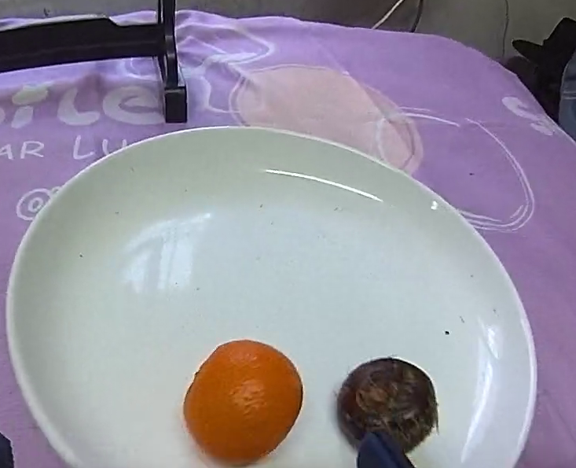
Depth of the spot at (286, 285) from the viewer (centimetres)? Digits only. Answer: 25.0
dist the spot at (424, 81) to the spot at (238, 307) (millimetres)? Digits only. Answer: 353
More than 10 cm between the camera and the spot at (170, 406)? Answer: yes
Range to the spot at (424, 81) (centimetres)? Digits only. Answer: 47.3
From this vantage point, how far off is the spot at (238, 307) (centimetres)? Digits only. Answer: 23.3
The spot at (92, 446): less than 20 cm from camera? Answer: yes
